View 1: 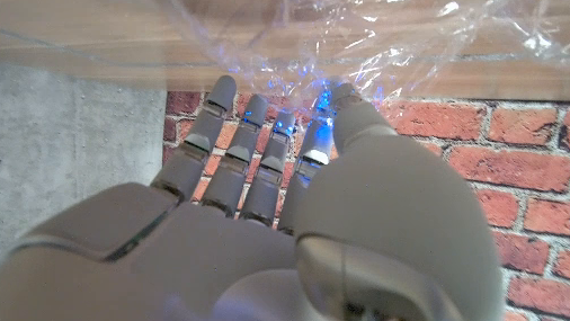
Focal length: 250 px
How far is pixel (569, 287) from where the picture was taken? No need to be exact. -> 45 cm.
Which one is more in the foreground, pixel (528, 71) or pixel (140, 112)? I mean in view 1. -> Pixel (528, 71).
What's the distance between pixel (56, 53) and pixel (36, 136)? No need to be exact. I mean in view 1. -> 23 cm.
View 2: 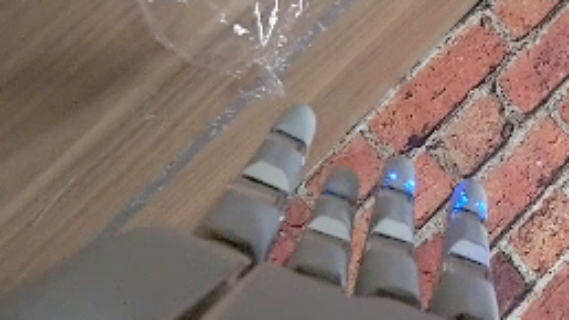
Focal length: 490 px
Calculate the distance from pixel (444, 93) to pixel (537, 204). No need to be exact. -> 16 cm.
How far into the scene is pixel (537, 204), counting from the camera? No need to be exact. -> 52 cm.
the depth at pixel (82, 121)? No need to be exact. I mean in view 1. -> 52 cm.
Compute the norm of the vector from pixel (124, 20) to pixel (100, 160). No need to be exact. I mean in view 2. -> 8 cm.
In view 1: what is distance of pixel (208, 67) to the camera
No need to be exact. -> 34 cm.
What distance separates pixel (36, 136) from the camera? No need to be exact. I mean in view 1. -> 44 cm.
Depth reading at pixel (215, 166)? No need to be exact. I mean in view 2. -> 38 cm.
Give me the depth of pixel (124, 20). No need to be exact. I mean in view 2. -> 21 cm.
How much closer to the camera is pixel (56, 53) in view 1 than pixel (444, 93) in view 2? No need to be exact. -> 24 cm.
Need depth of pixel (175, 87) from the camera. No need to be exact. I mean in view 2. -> 27 cm.
